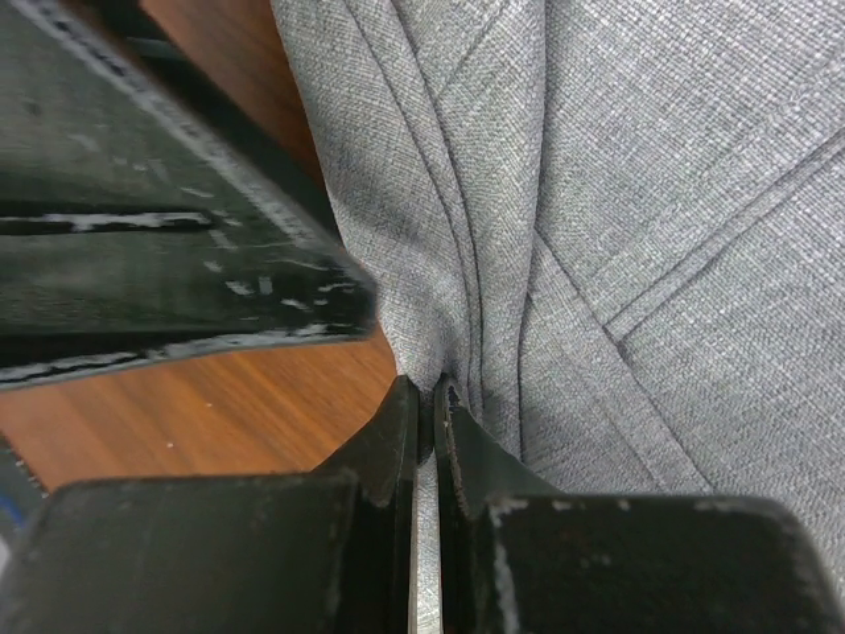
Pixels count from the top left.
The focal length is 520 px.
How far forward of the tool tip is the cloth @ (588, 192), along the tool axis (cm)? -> About 1.6 cm, forward only.
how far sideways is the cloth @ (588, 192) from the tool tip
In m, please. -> Around 0.036 m right.
